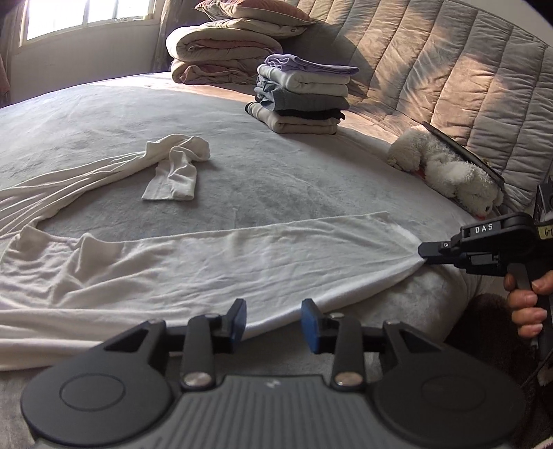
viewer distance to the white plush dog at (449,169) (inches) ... 17.4
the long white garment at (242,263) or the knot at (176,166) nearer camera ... long white garment
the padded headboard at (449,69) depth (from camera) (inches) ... 20.6
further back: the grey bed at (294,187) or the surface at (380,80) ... surface at (380,80)
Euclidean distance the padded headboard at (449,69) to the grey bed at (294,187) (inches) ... 28.5
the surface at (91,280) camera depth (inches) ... 7.0
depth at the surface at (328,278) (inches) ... 9.2
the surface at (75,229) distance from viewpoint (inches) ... 8.6
